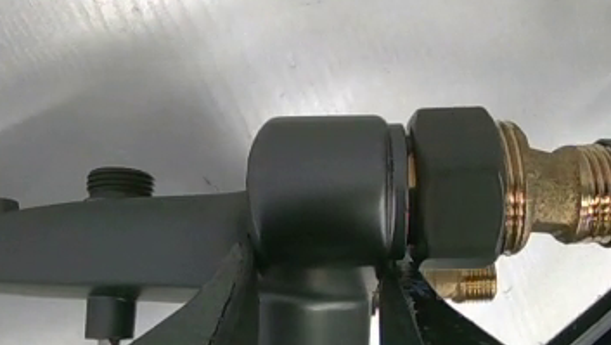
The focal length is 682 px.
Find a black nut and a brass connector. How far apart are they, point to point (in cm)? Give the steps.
Black nut: pixel (464, 203), depth ≈ 12.8 cm
Brass connector: pixel (552, 198), depth ≈ 13.9 cm
Gap in the image plane ≈ 2.0 cm
Depth gap = 13.9 - 12.8 = 1.1 cm
Distance = √(gap in the image plane² + depth gap²) = √(2.0² + 1.1²) = 2.3 cm
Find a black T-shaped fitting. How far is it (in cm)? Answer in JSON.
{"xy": [319, 191], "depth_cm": 12.5}
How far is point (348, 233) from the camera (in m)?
0.126
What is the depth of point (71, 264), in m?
0.164
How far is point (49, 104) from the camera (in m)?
0.216
